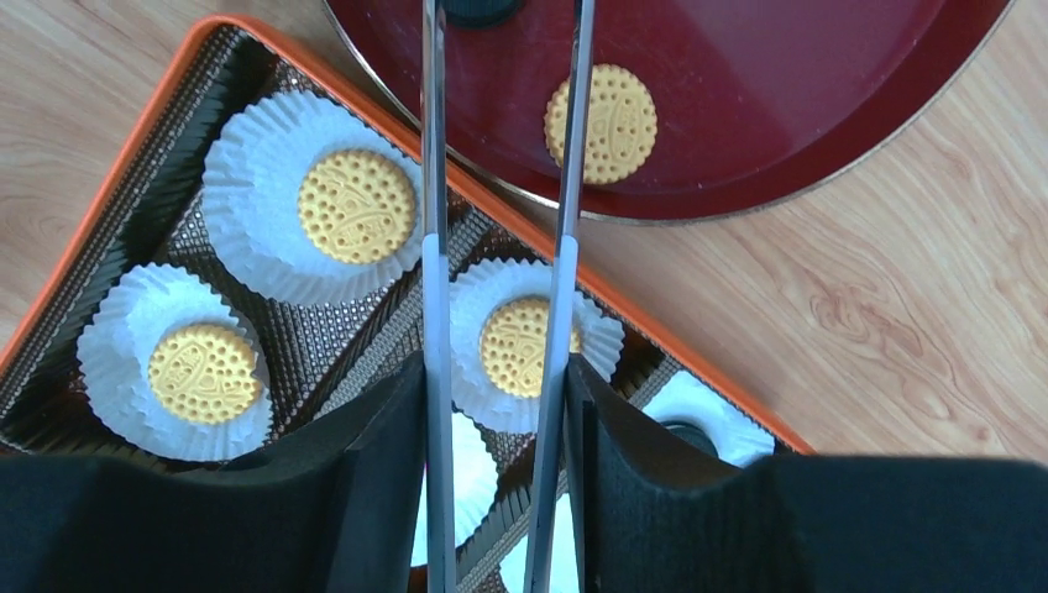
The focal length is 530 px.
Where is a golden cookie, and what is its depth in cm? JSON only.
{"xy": [355, 192], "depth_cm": 21.9}
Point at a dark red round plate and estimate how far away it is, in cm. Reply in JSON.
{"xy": [787, 80], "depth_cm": 23.8}
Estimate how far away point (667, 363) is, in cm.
22.8
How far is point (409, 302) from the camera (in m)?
0.21
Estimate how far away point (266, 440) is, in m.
0.25
